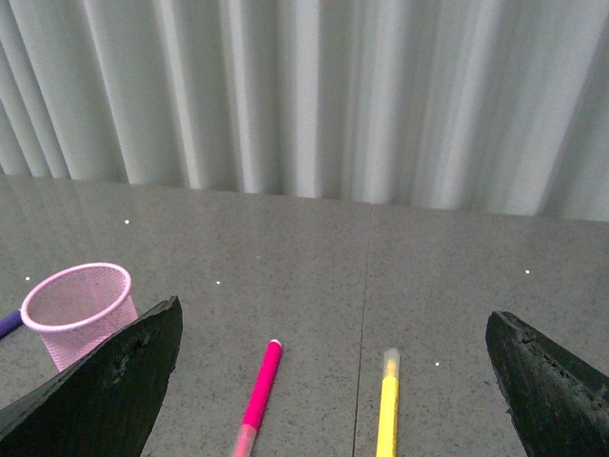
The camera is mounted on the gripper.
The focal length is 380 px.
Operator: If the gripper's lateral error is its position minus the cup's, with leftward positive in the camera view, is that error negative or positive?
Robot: negative
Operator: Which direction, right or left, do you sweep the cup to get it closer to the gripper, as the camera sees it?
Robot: right
